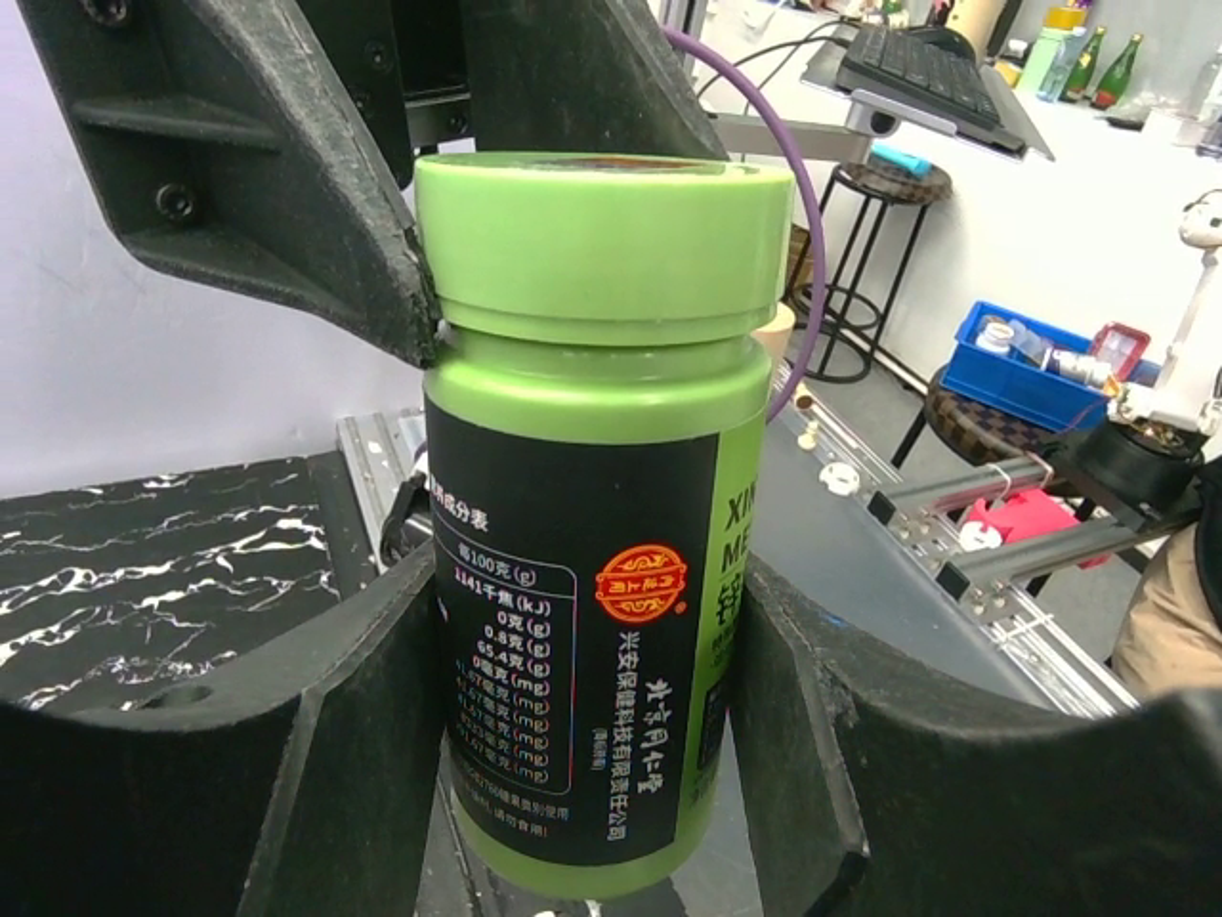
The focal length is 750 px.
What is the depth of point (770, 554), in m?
0.73
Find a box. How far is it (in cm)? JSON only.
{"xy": [1062, 405], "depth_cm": 113.8}
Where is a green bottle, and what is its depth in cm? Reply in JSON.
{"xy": [596, 392], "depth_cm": 8.6}
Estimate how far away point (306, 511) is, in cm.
68.0
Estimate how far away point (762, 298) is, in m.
0.09
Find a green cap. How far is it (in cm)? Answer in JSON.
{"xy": [548, 247], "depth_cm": 7.9}
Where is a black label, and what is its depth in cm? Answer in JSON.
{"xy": [569, 545], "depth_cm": 9.3}
